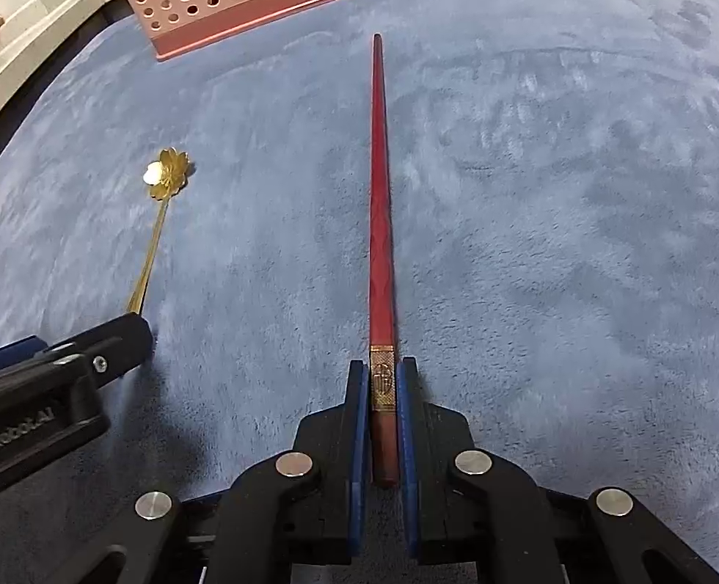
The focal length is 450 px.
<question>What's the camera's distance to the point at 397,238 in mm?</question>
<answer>158</answer>
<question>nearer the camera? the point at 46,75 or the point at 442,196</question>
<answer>point at 442,196</answer>
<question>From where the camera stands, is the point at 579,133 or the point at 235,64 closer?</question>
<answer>point at 579,133</answer>
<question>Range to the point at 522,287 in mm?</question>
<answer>134</answer>
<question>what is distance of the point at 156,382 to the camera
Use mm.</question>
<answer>154</answer>
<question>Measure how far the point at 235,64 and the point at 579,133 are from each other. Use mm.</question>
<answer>227</answer>
